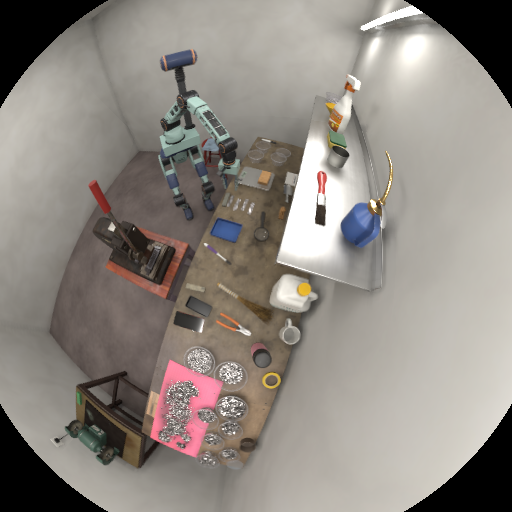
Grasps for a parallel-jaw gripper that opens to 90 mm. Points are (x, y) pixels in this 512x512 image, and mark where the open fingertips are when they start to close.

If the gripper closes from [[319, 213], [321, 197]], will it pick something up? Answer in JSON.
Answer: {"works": false, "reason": "too_narrow"}

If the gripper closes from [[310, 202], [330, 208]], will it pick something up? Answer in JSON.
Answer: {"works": true}

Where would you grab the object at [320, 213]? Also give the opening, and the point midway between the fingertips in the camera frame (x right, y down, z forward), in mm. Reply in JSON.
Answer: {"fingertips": [[312, 194], [328, 199]], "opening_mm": 45, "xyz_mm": [168, -154, 428]}

